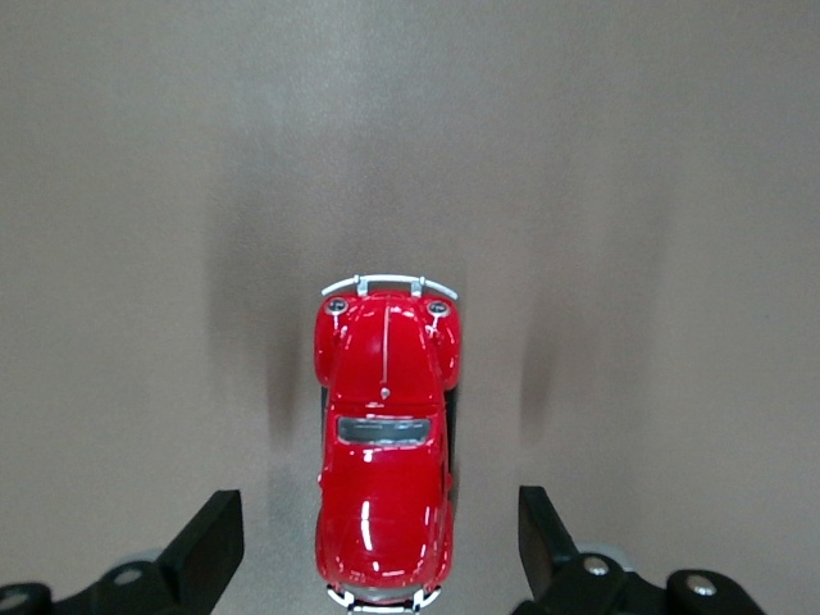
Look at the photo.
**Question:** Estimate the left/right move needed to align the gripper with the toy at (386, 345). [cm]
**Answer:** 0.2 centimeters right.

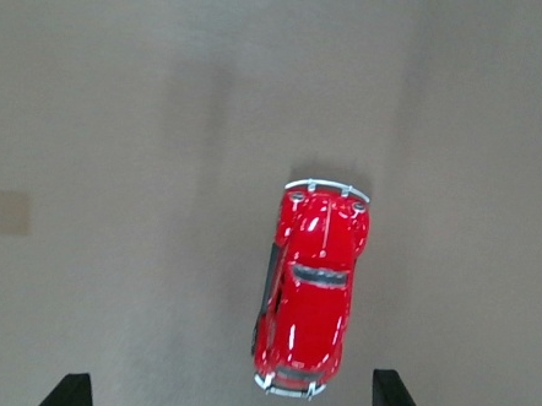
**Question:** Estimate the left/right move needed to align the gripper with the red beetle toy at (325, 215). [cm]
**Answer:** 4.0 centimeters right.

